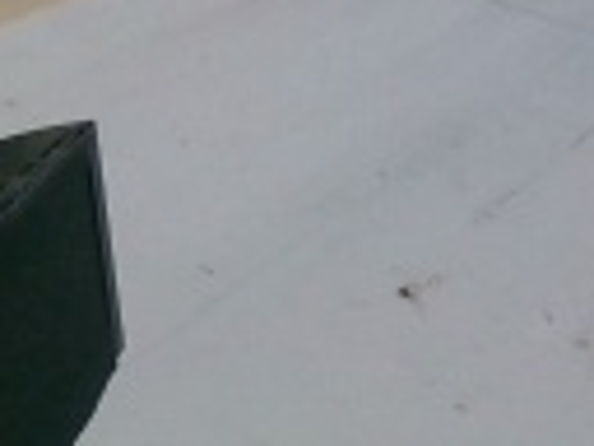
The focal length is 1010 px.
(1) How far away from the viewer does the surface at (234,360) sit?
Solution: 26.6 cm
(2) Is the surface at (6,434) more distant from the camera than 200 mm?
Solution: no
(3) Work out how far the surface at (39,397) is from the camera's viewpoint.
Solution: 7.8 cm
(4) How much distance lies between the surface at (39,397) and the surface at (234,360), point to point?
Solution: 19.0 cm
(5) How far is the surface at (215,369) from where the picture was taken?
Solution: 26.4 cm
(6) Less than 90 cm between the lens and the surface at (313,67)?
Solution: yes
